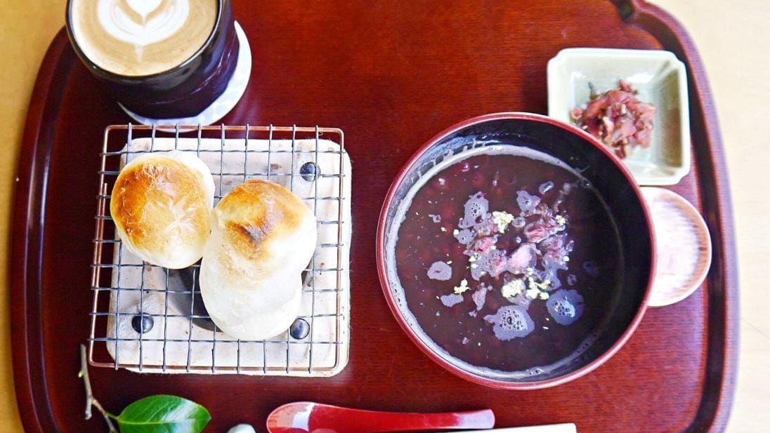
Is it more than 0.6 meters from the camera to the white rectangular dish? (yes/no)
No.
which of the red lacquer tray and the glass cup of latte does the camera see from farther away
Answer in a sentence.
The red lacquer tray is the farther one.
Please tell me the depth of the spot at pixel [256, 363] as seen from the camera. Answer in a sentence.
The depth is 0.379 meters.
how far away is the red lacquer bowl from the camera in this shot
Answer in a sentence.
The depth is 0.395 meters.
